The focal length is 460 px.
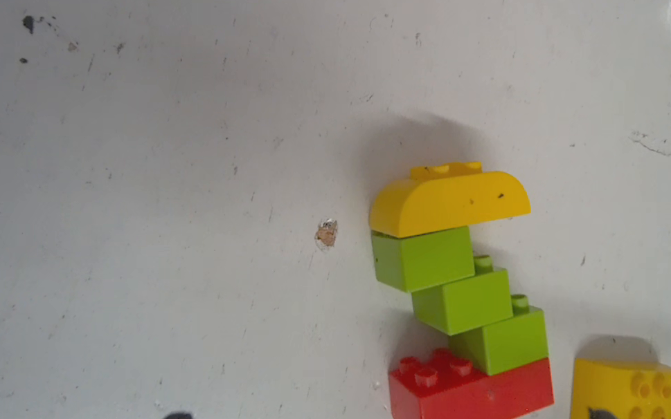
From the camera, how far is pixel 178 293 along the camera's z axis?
189mm

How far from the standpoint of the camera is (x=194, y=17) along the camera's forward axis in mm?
190

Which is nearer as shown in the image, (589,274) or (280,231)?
(280,231)

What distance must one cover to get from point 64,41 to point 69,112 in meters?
0.026

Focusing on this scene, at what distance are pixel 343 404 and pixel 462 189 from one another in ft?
0.333

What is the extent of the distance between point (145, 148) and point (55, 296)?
58 millimetres

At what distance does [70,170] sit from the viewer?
0.177m

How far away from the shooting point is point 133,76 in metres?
0.183

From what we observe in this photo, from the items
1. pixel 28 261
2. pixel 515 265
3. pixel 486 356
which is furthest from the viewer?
pixel 515 265

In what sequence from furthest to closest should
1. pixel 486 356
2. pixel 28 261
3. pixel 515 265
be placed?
pixel 515 265 > pixel 486 356 > pixel 28 261

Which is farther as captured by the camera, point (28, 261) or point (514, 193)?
point (514, 193)

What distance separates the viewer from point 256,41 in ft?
0.648

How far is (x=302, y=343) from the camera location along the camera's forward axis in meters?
0.206

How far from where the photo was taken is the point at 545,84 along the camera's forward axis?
0.812ft

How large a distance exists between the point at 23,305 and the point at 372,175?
14.2 centimetres

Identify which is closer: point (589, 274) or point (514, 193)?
point (514, 193)

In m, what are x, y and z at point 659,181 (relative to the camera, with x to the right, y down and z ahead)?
(0.199, -0.017, 0.275)

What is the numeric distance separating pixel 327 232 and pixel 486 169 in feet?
0.294

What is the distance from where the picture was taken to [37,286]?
0.574 ft

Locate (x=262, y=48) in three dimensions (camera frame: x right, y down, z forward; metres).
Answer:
(-0.031, -0.066, 0.198)

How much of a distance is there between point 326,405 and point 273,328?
0.040 meters

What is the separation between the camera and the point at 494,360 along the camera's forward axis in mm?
200

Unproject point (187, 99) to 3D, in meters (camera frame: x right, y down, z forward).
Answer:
(-0.059, -0.042, 0.189)
